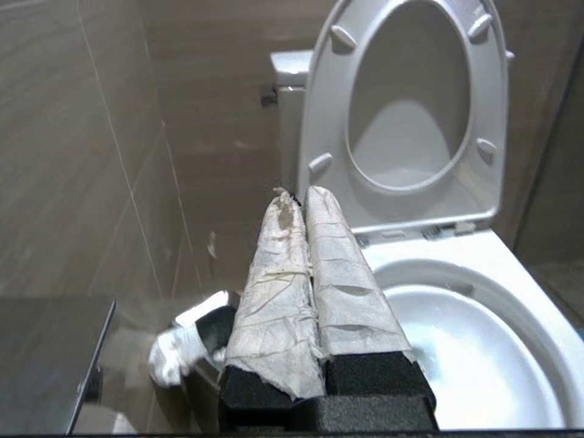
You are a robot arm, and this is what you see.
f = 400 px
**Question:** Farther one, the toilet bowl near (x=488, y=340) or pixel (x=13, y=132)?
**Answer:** Between the toilet bowl near (x=488, y=340) and pixel (x=13, y=132), the object deeper in the scene is the toilet bowl near (x=488, y=340).

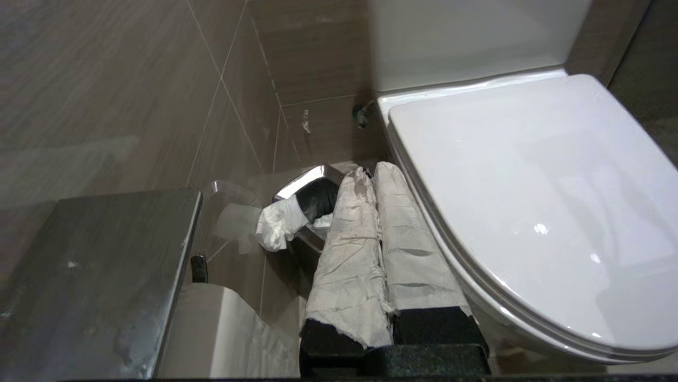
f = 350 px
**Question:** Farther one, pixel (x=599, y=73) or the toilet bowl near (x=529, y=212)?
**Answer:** Between pixel (x=599, y=73) and the toilet bowl near (x=529, y=212), the object deeper in the scene is pixel (x=599, y=73).

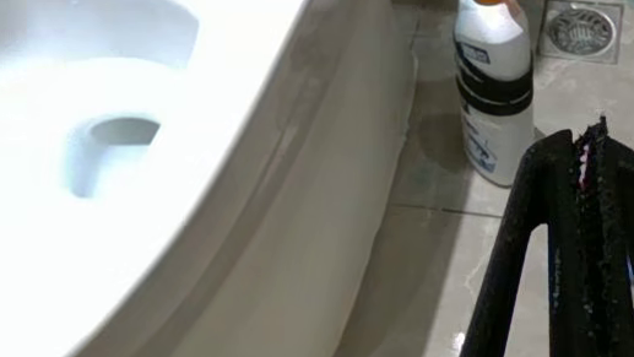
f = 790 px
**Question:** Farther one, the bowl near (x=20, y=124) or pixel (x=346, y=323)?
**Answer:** Between the bowl near (x=20, y=124) and pixel (x=346, y=323), the object deeper in the scene is pixel (x=346, y=323).

